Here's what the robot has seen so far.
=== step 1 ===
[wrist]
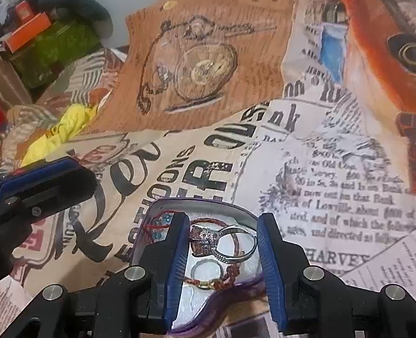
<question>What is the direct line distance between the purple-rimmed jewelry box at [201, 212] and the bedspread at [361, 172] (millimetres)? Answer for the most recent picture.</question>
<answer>135</answer>
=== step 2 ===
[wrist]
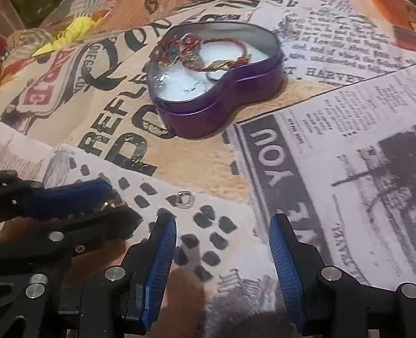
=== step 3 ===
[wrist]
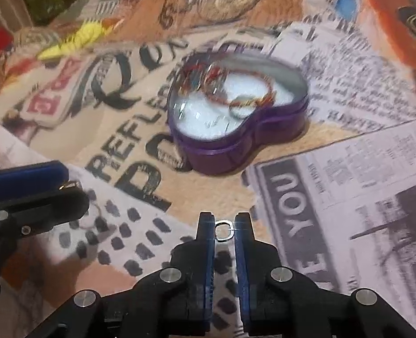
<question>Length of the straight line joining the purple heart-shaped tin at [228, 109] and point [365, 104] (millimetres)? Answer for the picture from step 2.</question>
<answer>100</answer>
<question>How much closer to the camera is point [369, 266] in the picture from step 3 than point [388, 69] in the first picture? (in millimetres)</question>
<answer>261</answer>
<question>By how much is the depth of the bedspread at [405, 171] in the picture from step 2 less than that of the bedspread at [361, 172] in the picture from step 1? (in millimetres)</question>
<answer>70</answer>
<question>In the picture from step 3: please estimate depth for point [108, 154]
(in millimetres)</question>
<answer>190</answer>
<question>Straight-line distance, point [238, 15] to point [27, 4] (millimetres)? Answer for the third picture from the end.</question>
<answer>1296</answer>
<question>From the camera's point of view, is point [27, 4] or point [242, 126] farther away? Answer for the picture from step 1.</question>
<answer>point [27, 4]</answer>
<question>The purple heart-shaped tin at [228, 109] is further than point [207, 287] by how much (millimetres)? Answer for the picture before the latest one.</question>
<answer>59</answer>
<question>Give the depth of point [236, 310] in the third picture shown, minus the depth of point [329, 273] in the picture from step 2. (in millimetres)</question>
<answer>47</answer>
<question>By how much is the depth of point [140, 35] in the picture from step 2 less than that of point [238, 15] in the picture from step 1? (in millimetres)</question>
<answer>202</answer>
